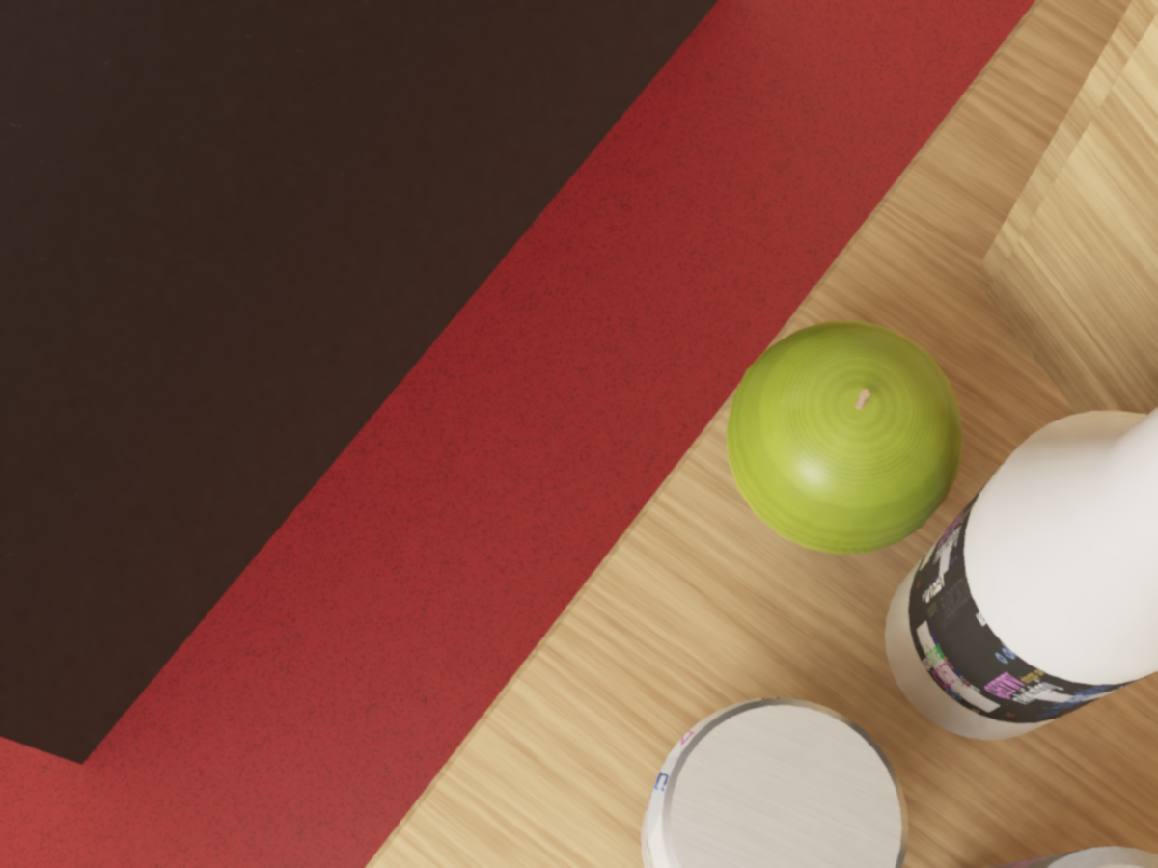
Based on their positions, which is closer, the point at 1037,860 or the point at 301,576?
the point at 1037,860

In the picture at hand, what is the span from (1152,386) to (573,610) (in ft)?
0.60

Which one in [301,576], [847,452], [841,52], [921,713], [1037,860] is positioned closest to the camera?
[1037,860]

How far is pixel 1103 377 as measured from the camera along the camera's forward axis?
504mm

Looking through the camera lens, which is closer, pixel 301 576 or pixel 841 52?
pixel 301 576

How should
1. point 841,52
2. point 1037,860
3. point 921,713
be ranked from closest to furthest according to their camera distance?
point 1037,860
point 921,713
point 841,52

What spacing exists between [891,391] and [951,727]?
0.11 metres

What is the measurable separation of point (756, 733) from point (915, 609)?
76mm

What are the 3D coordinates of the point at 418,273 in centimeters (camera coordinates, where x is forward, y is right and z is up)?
(133.3, -12.6, 12.6)

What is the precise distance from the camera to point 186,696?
1.39 metres

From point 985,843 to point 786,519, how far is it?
114 mm

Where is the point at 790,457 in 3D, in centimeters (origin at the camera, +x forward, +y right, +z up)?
(47.3, 5.9, -0.7)

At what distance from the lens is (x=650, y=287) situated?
1.49 metres

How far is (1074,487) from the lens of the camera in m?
0.35

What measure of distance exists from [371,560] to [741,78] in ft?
1.82

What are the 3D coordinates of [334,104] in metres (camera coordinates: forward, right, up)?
(1.014, -0.146, 0.197)

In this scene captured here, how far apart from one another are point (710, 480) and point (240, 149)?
0.51 m

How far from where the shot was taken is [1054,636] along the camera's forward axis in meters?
0.37

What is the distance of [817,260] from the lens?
1.50 m

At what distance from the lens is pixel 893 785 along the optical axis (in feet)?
1.34

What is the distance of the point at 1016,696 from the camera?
0.43 metres

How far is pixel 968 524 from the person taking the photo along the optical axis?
40.6 cm
